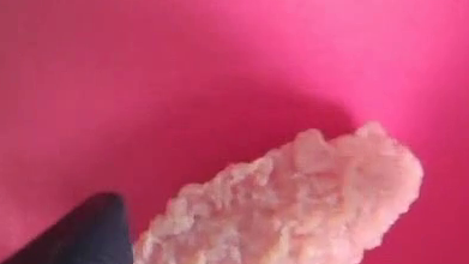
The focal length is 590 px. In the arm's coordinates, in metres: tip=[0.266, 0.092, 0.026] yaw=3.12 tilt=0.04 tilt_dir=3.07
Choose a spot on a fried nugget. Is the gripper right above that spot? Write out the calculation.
Fried nugget: pixel (281, 222)
Spot straight below the gripper: (306, 184)
Gap right in the image ~ -0.006 m
Gap up in the image ~ -0.007 m
Image right, in the arm's axes = (cos(yaw), sin(yaw)) = (cos(3.12), sin(3.12)) = (-1.000, 0.022)
Image up, in the arm's axes = (-sin(yaw), cos(yaw)) = (-0.022, -1.000)
Move = gap right * image right + gap up * image up = -0.006 * (-1.000, 0.022) + (-0.007) * (-0.022, -1.000) = (0.006, 0.007) m
New position = tip + move = (0.266, 0.092) + (0.006, 0.007) = (0.272, 0.099) m
Distance to move = sqrt(0.006**2 + 0.007**2) = 0.009 m
Lined up (within 0.02 m)? 0.009 < 0.02, so yes
